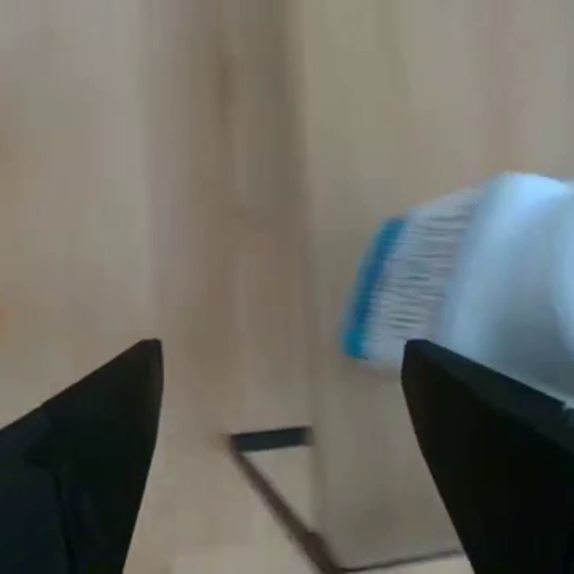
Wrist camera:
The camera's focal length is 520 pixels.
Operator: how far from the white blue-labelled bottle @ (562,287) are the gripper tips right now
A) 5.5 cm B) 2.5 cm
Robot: A
